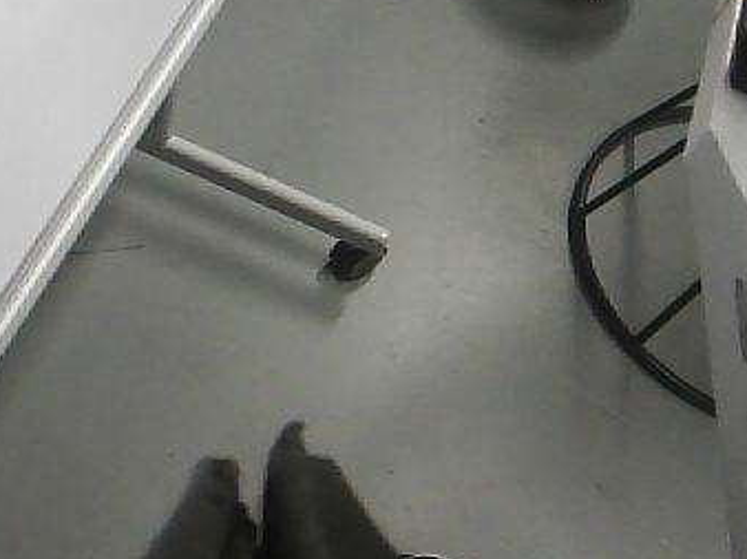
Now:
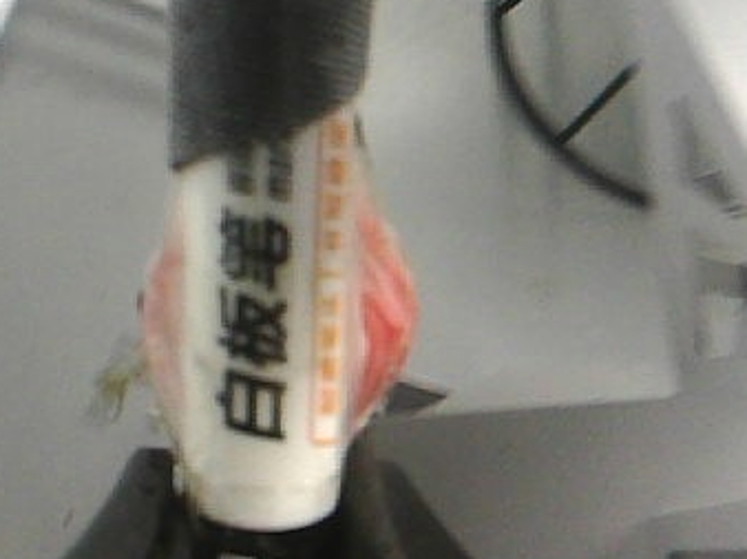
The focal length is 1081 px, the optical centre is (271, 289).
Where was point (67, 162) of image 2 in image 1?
[152, 320]
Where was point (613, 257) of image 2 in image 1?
[686, 464]
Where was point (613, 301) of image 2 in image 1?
[684, 510]
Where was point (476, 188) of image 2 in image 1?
[548, 382]
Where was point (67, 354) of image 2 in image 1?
[130, 506]
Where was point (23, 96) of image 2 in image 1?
[118, 256]
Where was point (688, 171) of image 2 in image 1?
out of view
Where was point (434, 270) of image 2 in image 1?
[501, 459]
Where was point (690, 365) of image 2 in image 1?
out of view
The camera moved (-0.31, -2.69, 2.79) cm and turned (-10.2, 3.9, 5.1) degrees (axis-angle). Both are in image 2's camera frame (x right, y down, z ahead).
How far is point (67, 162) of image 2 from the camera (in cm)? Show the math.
Same point in image 1: (152, 320)
Lens distortion: small
With the camera's turn undone = (152, 320) rotated by (10.2, -3.9, -5.1) degrees = (70, 140)
Disparity in y = 140 - 162 = -22 px
Pixels from centre = 140 - 289 = -149 px
Depth = (focal length · move down - pixels from centre · move ahead) / disparity = (1081 · (-2.69) - (-149) · 2.79) / (-22) = (-2907.89 - (-415.71)) / (-22) = -2492.18 / (-22) = 113.3 cm
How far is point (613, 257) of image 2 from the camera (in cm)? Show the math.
Same point in image 1: (686, 464)
Lens distortion: small
With the camera's turn undone = (686, 464) rotated by (10.2, -3.9, -5.1) degrees = (605, 235)
Disparity in y = 235 - 257 = -22 px
Pixels from centre = 235 - 289 = -54 px
Depth = (focal length · move down - pixels from centre · move ahead) / disparity = (1081 · (-2.69) - (-54) · 2.79) / (-22) = (-2907.89 - (-150.66)) / (-22) = -2757.23 / (-22) = 125.3 cm
